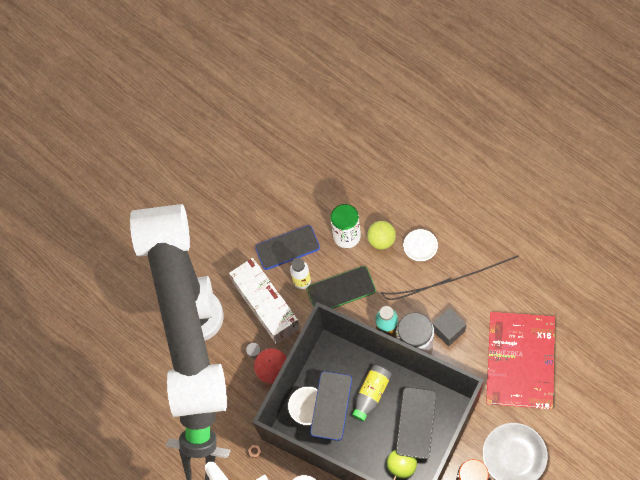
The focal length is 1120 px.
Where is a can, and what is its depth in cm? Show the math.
Pixel: (345, 225)
Endpoints: (332, 227), (359, 224)
Size in the image = √((359 − 332)² + (227 − 224)²) = 27 px
Physical size ≈ 6.2 cm
Depth = focal length × physical size ÷ size in the image = 1120 × 6.2 ÷ 27 = 257.2 cm
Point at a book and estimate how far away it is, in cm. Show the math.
Pixel: (521, 360)
Endpoints: (519, 406), (523, 314)
Size in the image = √((523 − 519)² + (406 − 314)²) = 92 px
Physical size ≈ 21.5 cm
Depth = focal length × physical size ÷ size in the image = 1120 × 21.5 ÷ 92 = 261.7 cm
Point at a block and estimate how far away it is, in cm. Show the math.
Pixel: (449, 327)
Endpoints: (439, 317), (458, 336)
Size in the image = √((458 − 439)² + (336 − 317)²) = 27 px
Physical size ≈ 6.3 cm
Depth = focal length × physical size ÷ size in the image = 1120 × 6.3 ÷ 27 = 261.3 cm
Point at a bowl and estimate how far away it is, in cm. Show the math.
Pixel: (420, 245)
Endpoints: (404, 245), (437, 245)
Size in the image = 437 − 404 = 33 px
Physical size ≈ 7.8 cm
Depth = focal length × physical size ÷ size in the image = 1120 × 7.8 ÷ 33 = 264.7 cm
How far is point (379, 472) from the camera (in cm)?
249.0
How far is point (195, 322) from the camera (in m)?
2.24
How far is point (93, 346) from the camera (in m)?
2.65
